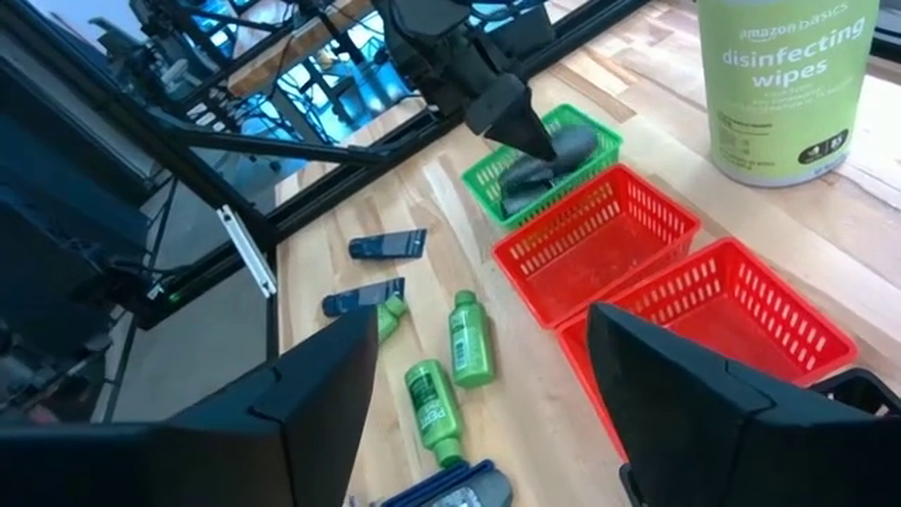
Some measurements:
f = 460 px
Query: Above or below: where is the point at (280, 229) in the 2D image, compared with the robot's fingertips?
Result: above
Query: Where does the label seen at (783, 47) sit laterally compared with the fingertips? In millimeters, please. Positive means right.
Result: +219
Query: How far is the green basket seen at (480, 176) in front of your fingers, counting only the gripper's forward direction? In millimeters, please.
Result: 443
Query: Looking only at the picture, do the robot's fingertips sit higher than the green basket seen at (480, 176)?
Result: no
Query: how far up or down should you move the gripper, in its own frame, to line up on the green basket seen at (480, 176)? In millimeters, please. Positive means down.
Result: +52
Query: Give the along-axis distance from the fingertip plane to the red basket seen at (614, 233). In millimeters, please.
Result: 342
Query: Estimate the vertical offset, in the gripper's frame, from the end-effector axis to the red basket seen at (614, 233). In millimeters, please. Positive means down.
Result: +88
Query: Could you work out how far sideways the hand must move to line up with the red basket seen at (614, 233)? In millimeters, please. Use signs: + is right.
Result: +156
